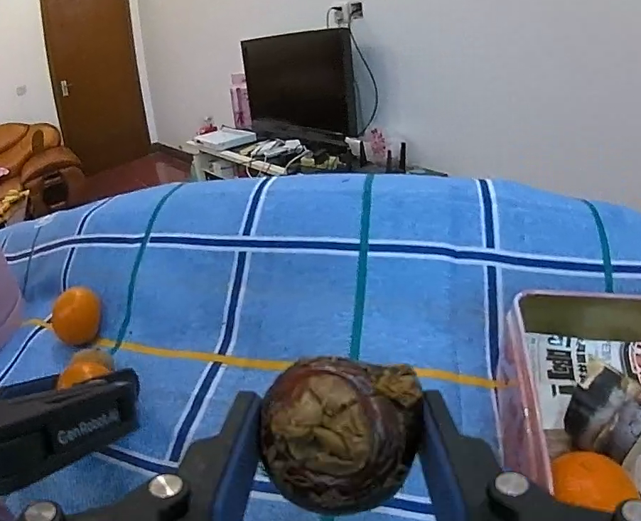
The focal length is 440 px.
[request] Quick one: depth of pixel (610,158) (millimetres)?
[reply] 1012
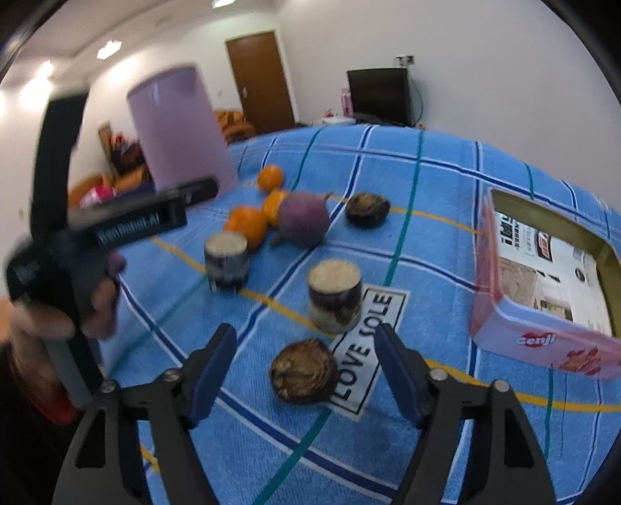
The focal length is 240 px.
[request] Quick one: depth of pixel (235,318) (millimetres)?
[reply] 174
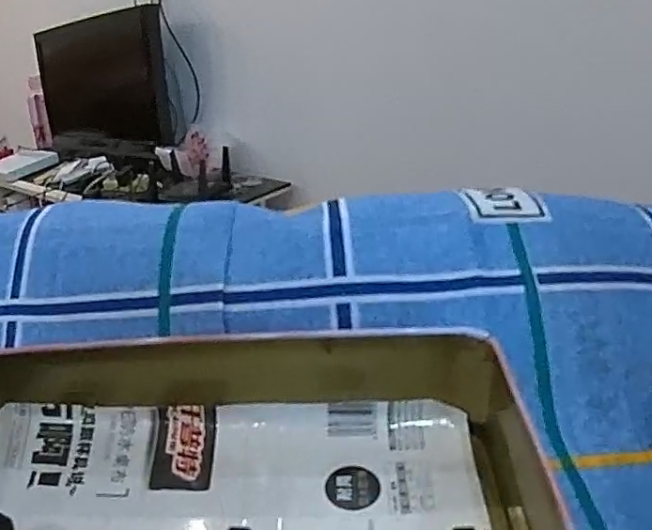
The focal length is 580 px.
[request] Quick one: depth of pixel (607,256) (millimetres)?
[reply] 235
